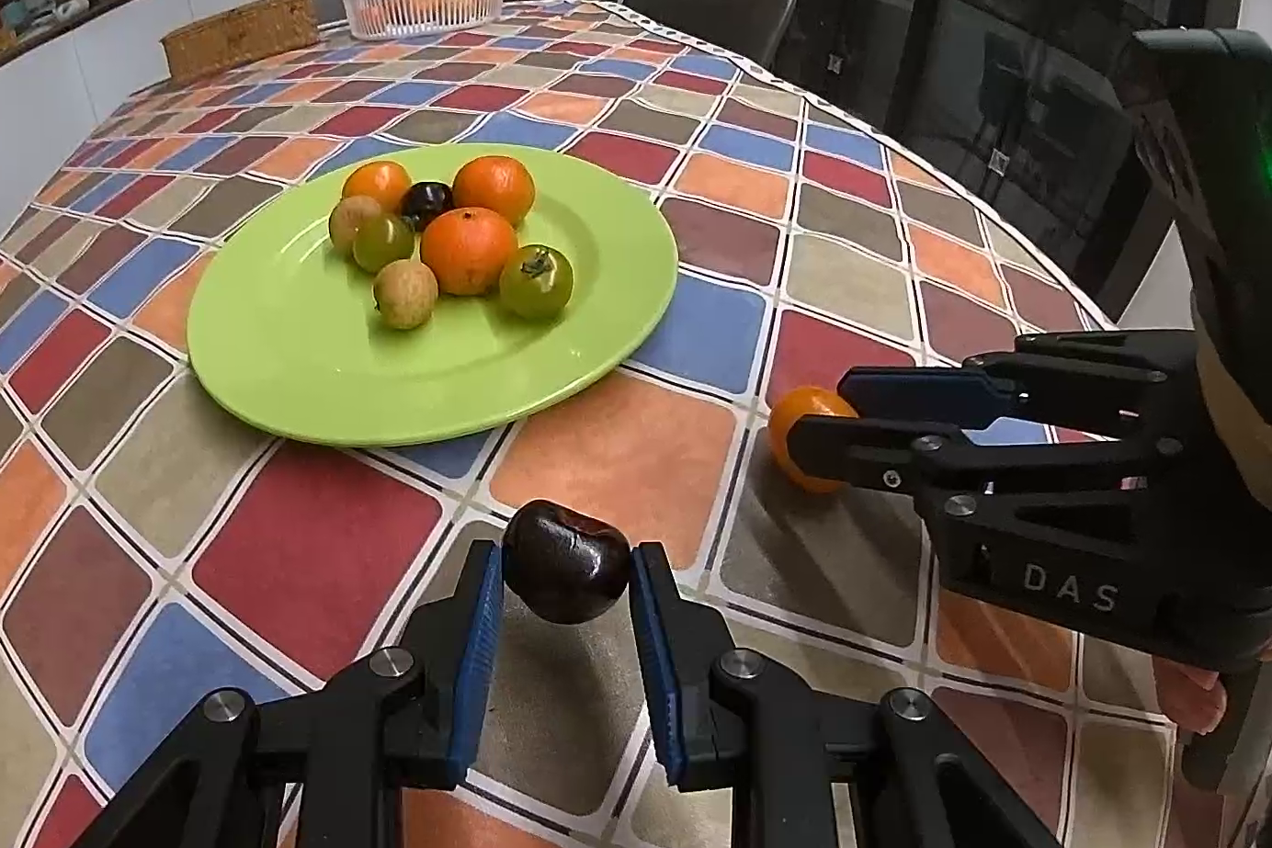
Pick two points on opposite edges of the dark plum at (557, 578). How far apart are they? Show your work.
True size ≈ 2.5 cm
Endpoints: (542, 619), (582, 514)
Apparent size = sqrt((582 - 542)^2 + (619 - 514)^2) = 112 px
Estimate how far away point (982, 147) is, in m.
0.948
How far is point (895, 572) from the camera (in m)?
0.155
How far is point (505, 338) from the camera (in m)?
0.214
